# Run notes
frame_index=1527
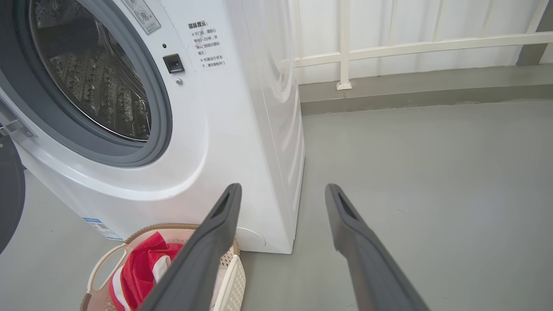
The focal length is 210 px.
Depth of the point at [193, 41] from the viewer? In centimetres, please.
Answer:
The camera is 24.4 cm from the point at [193, 41].
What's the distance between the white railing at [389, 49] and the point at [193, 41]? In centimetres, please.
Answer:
Looks like 108.9 cm.
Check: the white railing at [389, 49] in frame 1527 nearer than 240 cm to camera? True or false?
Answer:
true
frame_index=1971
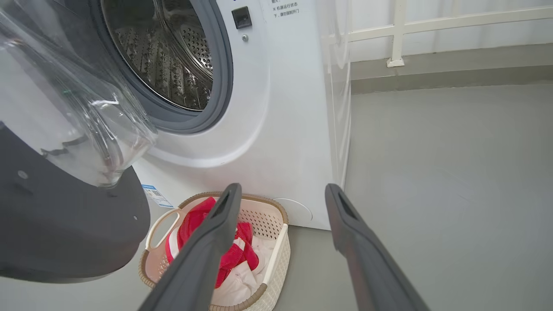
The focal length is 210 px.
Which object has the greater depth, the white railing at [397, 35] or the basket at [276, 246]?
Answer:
The white railing.
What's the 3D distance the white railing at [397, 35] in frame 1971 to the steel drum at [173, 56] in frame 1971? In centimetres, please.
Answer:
roughly 95.9 cm
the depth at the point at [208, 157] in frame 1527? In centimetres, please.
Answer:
Looks like 35.6 cm.
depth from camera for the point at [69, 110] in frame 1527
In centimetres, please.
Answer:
Approximately 44.7 cm.
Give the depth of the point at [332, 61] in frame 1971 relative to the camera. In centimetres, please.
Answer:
The camera is 33.8 cm from the point at [332, 61] in frame 1971.
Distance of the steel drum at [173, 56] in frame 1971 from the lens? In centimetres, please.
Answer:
The camera is 63.9 cm from the steel drum at [173, 56] in frame 1971.
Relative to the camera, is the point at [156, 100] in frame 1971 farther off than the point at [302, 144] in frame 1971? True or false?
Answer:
true
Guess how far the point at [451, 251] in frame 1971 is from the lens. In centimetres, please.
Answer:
It's 42.8 cm away.
